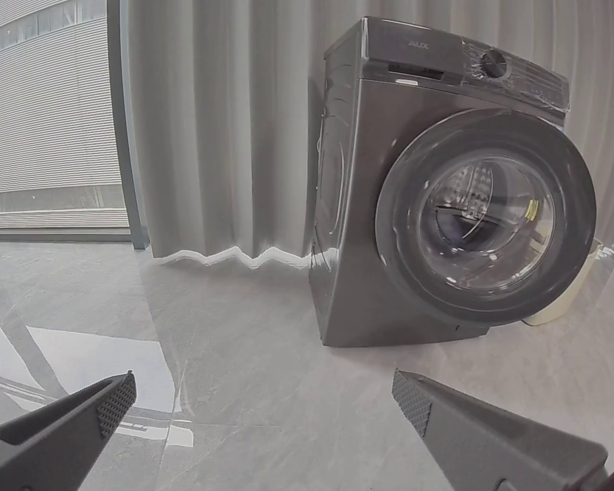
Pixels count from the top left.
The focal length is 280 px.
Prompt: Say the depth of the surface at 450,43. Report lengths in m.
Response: The camera is 0.448 meters from the surface at 450,43.

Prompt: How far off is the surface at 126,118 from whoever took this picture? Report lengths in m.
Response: 0.885 meters, roughly.

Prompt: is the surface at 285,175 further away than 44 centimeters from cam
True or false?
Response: true

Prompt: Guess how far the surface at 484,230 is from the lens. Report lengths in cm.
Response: About 71.6 centimeters from the camera.

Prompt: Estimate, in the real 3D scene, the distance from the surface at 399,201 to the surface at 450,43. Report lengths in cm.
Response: Roughly 34.0 centimeters in a straight line.

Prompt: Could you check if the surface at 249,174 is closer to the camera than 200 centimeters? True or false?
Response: true

